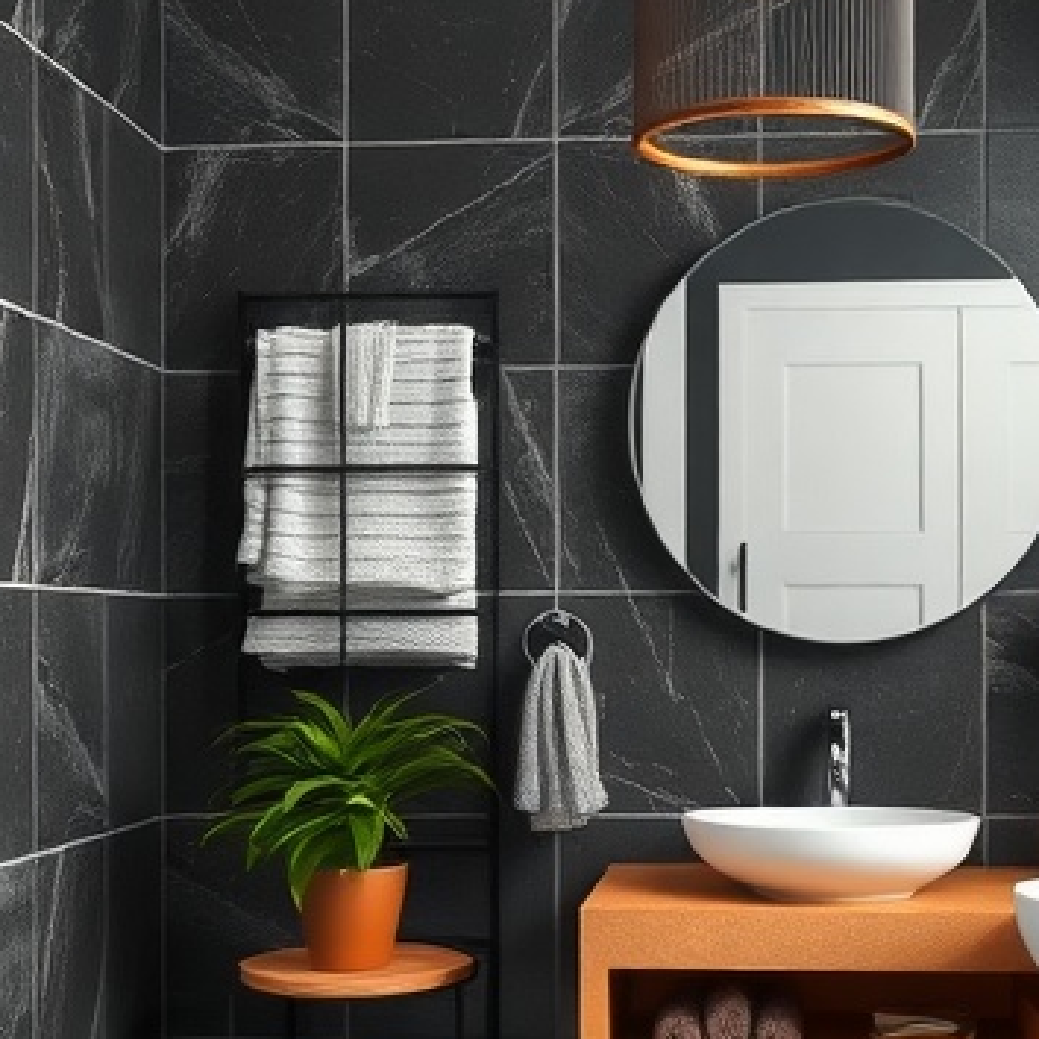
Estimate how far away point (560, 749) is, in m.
3.471
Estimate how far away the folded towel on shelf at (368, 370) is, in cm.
355.1
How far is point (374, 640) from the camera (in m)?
3.580
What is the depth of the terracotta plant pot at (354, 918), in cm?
332.4
